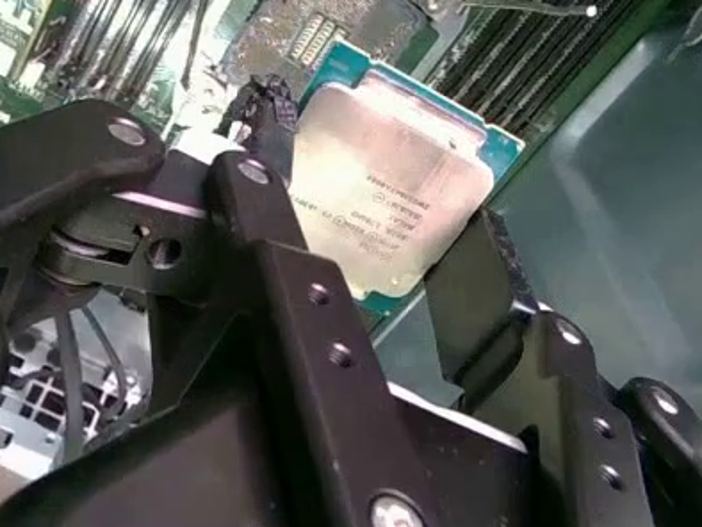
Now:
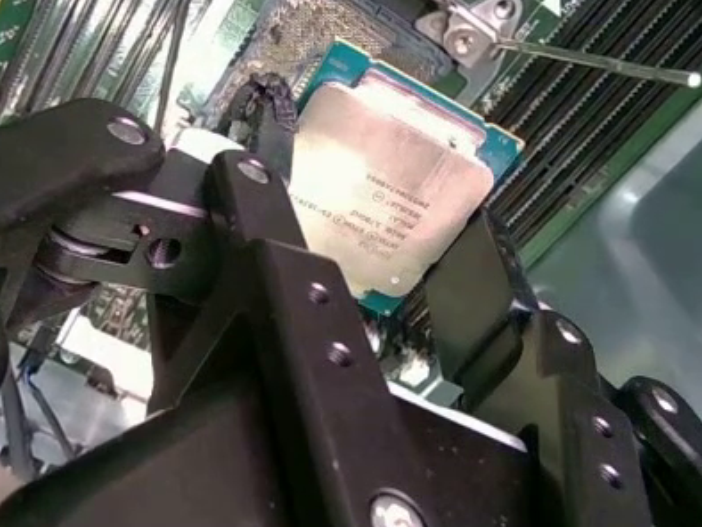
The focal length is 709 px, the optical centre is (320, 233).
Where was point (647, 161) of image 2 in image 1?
[590, 101]
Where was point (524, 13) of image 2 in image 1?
out of view
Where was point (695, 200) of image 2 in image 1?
[623, 128]
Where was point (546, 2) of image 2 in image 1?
out of view
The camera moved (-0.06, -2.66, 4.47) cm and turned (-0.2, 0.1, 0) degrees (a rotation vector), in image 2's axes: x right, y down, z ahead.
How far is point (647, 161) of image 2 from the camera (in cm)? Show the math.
Match in image 1: (590, 101)
Lens distortion: small
With the camera's turn undone = (590, 101) rotated by (0.2, -0.1, 0) degrees = (589, 99)
Parallax in y = 99 - 161 = -62 px
Pixels from centre = 99 - 233 = -134 px
Depth = (focal length * move down - pixels from centre * move ahead) / parallax = (709 * (-2.66) - (-134) * 4.47) / (-62) = (-1885.94 - (-598.98)) / (-62) = -1286.96 / (-62) = 20.8 cm
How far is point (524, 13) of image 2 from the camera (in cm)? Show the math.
Match in image 1: out of view, so can't triangulate
Estimated depth: about 18.9 cm
